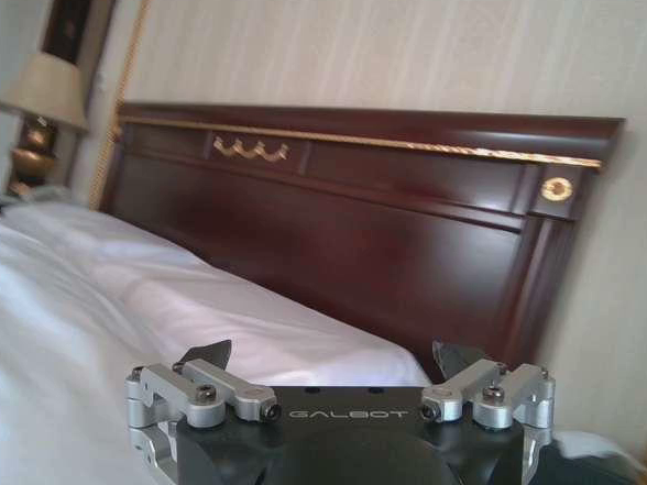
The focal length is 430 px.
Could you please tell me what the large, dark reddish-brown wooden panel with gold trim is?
It is the headboard of a bed.

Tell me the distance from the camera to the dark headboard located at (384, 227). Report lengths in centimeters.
105.0 centimeters

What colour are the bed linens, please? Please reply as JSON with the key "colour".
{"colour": "white"}

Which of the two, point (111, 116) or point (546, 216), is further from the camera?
Point (111, 116)

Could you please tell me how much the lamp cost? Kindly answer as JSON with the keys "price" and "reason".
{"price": null, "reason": "The photo can't show what the lamp cost."}

